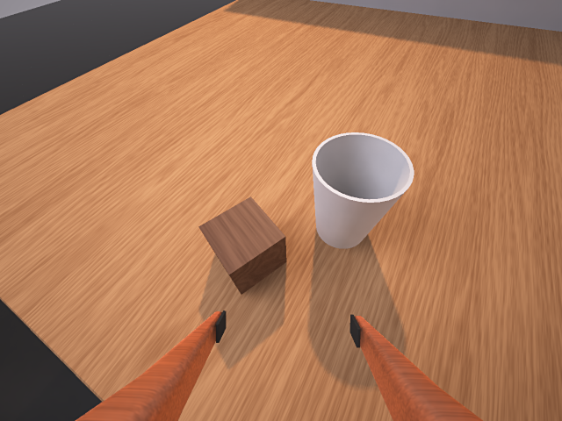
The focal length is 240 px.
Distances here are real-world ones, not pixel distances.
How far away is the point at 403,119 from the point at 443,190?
0.16 meters

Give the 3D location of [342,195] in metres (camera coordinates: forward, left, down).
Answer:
(0.178, -0.046, -0.012)

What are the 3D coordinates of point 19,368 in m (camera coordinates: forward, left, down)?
(0.733, 0.812, 0.493)

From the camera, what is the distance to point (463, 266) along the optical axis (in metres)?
0.25

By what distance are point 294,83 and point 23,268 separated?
499 mm

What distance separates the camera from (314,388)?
193mm

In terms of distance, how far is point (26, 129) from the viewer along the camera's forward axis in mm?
417

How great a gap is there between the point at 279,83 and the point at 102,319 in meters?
0.47

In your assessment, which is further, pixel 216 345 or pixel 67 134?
pixel 67 134

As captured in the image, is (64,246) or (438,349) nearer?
(438,349)

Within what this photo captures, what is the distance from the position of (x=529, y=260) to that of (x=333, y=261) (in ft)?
0.68

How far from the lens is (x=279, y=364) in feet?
0.67

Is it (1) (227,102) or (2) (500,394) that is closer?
(2) (500,394)

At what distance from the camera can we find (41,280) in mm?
255

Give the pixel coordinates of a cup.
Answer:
(357,177)

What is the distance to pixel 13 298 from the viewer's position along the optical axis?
9.63 inches

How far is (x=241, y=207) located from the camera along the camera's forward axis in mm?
231

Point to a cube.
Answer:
(246, 243)

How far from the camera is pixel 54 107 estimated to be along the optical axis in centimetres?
45.6
